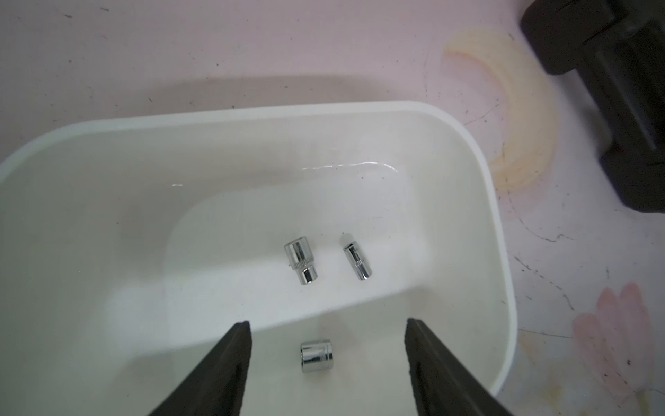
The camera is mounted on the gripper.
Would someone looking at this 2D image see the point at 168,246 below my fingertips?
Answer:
No.
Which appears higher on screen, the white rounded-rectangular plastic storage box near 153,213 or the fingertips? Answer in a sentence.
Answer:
The white rounded-rectangular plastic storage box near 153,213 is higher in the picture.
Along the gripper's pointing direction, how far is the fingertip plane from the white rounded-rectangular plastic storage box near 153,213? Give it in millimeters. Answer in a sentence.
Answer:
Looking down the gripper's axis, the fingertips are behind the white rounded-rectangular plastic storage box near 153,213 by 69 millimeters.
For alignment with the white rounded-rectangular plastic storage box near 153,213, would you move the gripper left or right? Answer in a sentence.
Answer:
The white rounded-rectangular plastic storage box near 153,213 is positioned to the gripper's left.
